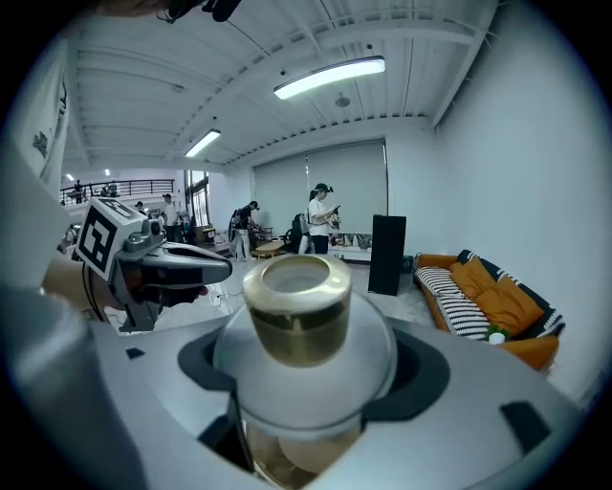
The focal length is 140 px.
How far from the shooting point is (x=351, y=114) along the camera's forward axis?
210.6 centimetres

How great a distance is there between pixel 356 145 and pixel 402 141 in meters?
0.967

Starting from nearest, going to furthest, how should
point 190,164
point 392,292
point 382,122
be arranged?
1. point 392,292
2. point 382,122
3. point 190,164

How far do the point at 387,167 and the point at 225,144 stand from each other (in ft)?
12.172

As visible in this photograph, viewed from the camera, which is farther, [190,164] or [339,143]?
[190,164]

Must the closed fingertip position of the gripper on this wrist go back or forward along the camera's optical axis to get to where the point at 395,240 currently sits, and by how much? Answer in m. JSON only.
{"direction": "forward", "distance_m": 1.520}

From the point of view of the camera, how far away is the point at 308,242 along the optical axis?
2.393m

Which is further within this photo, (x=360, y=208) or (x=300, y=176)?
(x=300, y=176)

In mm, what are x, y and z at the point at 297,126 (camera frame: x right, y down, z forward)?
(-201, -2485, 2551)

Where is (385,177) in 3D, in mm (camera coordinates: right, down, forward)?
(1635, -1396, 2638)

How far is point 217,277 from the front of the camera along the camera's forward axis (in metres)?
0.161

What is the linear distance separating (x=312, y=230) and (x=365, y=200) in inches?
61.35

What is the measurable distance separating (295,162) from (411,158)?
262.9 cm

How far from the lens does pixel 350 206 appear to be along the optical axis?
3.084m

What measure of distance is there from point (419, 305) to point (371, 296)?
65.0 centimetres

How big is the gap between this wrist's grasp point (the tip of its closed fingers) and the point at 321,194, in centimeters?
220.1

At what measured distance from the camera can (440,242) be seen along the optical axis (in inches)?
87.03

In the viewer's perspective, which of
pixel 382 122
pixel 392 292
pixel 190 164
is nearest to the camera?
pixel 392 292

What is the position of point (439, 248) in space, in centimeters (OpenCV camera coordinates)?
(257.4, 7.7, 223.7)

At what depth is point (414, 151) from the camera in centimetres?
210.3

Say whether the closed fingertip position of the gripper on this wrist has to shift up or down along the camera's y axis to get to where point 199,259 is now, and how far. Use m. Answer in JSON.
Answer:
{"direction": "up", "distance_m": 0.034}

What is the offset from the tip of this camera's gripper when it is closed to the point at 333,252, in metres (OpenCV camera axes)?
(0.601, 0.125, 3.165)

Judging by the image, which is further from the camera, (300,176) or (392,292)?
(300,176)

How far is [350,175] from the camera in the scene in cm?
293.3

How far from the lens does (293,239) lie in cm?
351.7

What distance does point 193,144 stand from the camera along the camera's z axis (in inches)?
92.75

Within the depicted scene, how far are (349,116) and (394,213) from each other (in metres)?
2.105
